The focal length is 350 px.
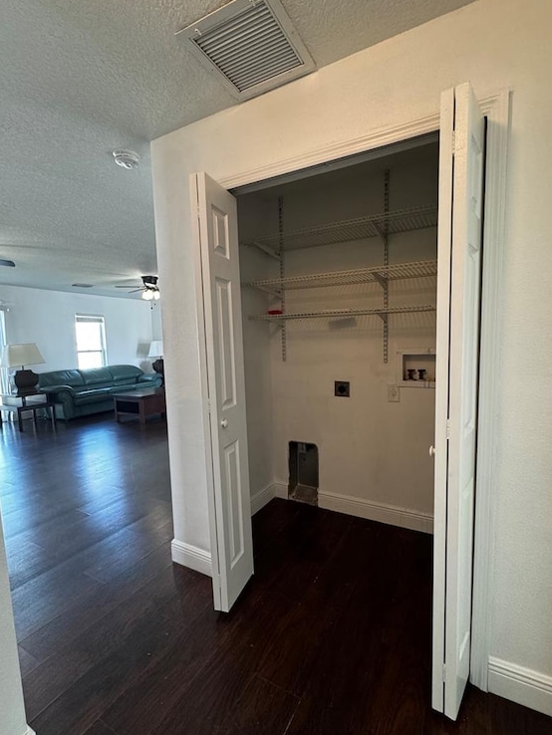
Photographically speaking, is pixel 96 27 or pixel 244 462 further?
pixel 244 462

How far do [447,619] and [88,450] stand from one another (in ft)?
15.5

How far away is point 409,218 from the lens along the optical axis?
2084mm

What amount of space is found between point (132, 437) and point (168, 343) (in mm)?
3747

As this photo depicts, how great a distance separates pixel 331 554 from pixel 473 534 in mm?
1100

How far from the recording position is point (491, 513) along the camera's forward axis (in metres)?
1.28

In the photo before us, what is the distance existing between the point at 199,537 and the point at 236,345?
120cm

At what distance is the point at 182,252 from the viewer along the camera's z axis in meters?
1.96

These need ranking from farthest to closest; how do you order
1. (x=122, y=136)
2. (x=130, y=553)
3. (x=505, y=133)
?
(x=130, y=553), (x=122, y=136), (x=505, y=133)

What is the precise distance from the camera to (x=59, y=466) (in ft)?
13.6

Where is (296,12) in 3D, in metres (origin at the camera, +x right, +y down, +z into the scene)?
(0.07, -1.24, 1.25)

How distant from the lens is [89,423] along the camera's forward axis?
20.6ft

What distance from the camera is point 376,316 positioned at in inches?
94.6

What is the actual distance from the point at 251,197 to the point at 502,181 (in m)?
1.83

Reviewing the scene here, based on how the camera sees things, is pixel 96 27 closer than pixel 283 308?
Yes

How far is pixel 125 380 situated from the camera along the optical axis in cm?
783

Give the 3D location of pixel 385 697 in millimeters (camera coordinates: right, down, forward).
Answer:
(420, 1271, 1309)

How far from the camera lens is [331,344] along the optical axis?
2607mm

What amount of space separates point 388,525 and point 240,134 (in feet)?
8.43

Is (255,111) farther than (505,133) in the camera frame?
Yes

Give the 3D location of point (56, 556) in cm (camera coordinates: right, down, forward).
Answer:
(-147, 127, 236)

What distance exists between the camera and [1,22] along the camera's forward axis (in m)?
1.27

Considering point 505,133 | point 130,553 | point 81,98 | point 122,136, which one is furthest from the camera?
point 130,553
